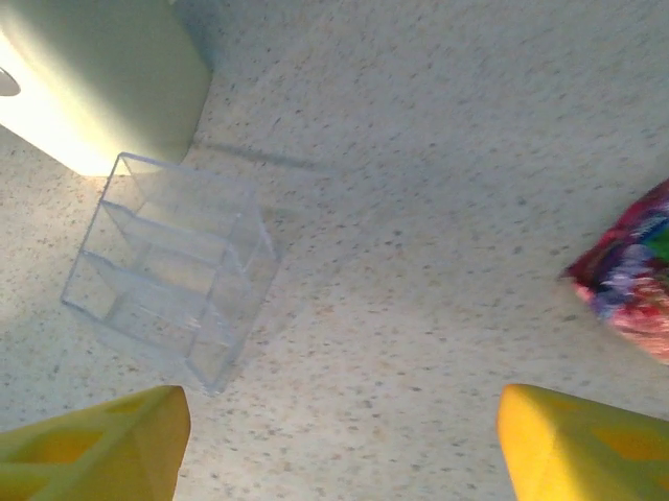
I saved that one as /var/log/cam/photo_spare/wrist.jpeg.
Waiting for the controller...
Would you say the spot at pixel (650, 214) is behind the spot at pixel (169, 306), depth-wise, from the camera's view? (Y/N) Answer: N
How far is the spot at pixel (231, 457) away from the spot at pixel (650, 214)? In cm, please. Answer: ~26.2 centimetres
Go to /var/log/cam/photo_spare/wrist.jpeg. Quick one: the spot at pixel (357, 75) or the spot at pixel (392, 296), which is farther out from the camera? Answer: the spot at pixel (357, 75)
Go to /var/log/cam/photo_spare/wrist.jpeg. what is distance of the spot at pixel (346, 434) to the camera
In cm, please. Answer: ~22.5 centimetres
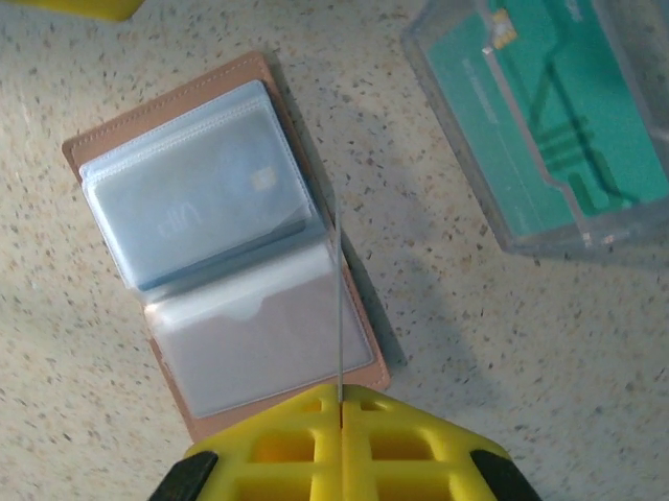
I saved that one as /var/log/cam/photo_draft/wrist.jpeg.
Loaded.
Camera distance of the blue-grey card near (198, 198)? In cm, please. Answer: ~17.8 centimetres
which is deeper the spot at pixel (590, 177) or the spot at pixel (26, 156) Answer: the spot at pixel (26, 156)
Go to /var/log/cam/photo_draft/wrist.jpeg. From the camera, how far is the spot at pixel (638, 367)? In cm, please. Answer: ~18.5 centimetres
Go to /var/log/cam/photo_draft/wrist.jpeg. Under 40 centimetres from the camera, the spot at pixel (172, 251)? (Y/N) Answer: Y
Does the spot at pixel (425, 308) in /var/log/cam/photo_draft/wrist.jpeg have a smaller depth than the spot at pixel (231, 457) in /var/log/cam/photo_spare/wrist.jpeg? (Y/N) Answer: Y
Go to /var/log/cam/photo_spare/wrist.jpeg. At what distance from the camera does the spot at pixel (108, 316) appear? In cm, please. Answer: ~29.2 centimetres
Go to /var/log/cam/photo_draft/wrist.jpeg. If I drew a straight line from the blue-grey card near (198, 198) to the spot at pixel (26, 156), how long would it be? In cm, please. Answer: ~9.6 centimetres
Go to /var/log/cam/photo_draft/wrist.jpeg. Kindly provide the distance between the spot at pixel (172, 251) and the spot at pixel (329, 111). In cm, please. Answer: ~9.4 centimetres
